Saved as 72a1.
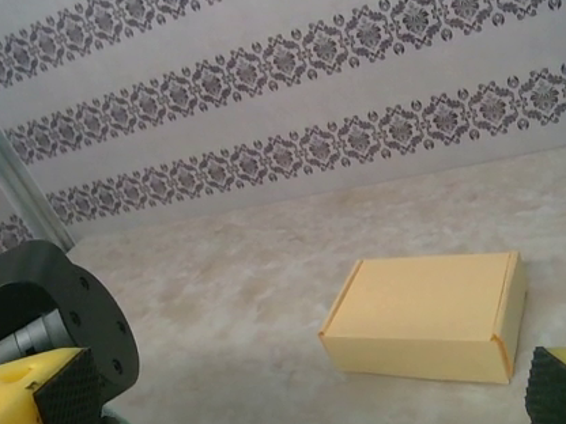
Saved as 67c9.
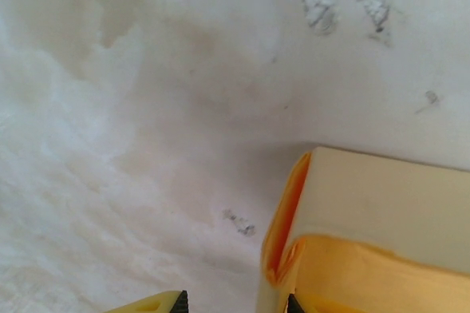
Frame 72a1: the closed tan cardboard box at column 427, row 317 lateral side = right
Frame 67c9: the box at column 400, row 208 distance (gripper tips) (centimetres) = 5.3
